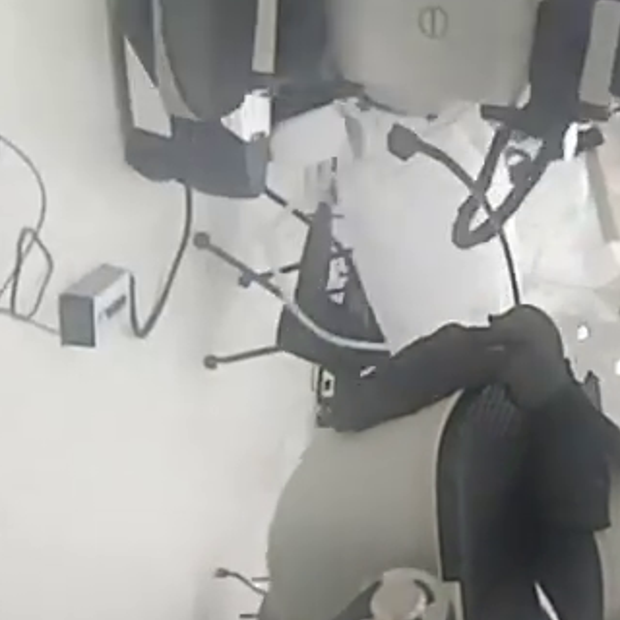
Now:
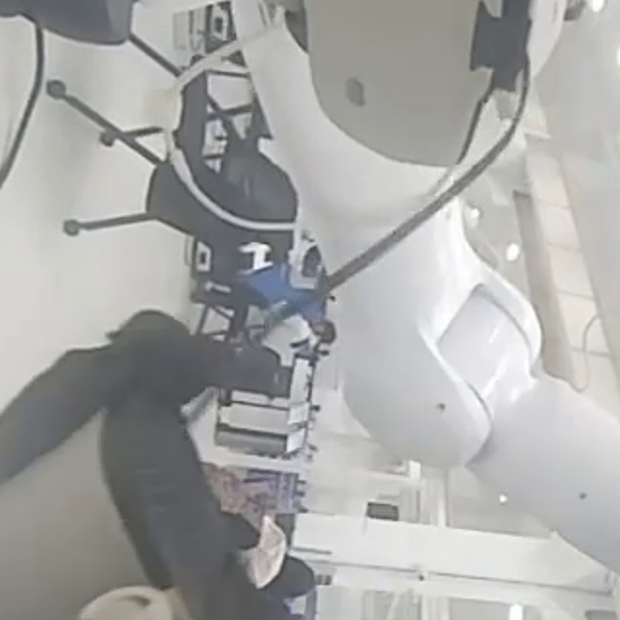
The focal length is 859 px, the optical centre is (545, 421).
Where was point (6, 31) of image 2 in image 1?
[162, 194]
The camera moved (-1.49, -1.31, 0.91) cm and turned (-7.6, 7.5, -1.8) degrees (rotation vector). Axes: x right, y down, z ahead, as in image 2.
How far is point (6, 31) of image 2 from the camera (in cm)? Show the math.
In image 1: (162, 194)
Lens distortion: small
Without the rotation = (162, 194) rotated by (7.6, -7.5, 1.8) degrees = (5, 29)
Parallax in y = 29 - 31 = -2 px, too small to triangulate
Estimated depth ~ 229.7 cm
